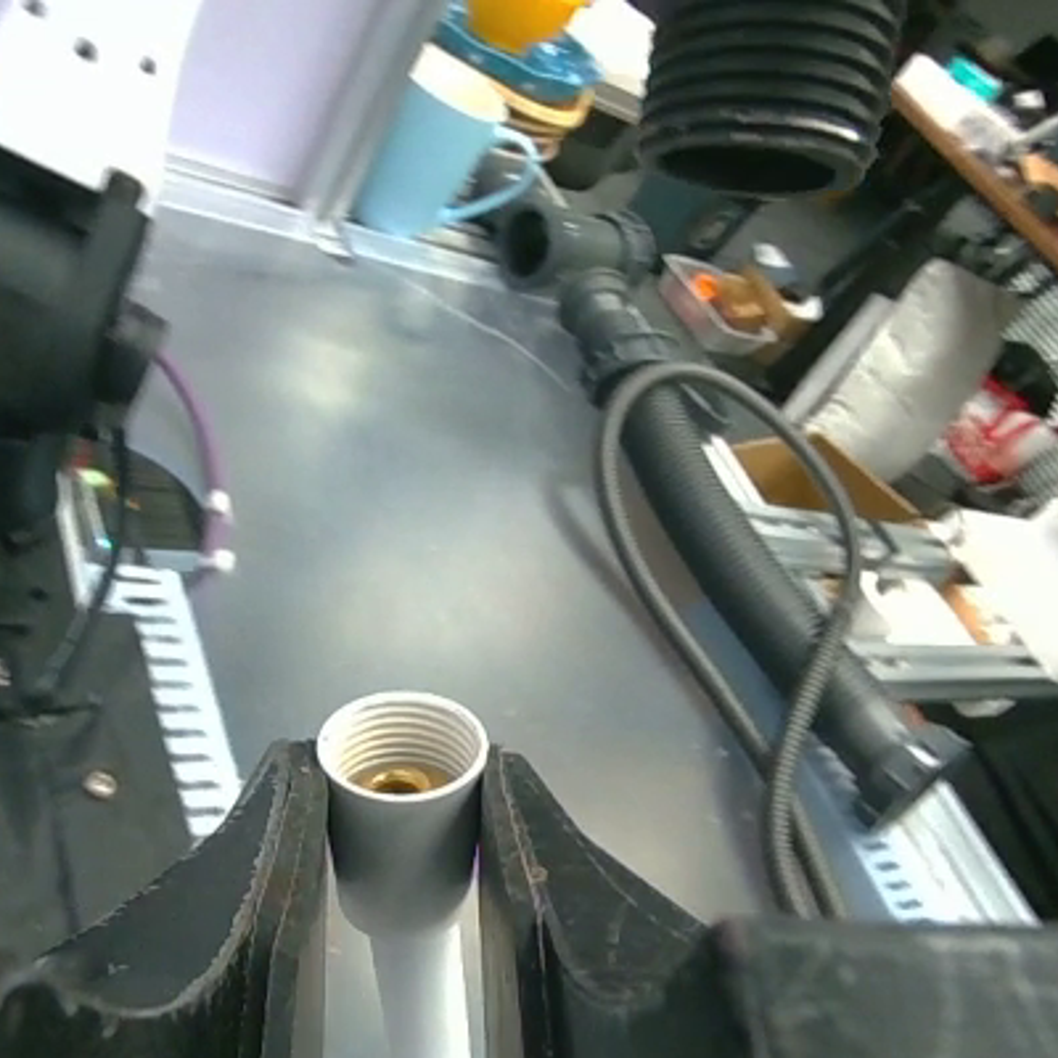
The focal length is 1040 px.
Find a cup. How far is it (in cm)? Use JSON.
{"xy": [453, 117], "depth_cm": 66.0}
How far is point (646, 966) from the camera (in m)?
0.072
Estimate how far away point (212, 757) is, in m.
0.389
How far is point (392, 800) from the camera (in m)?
0.129
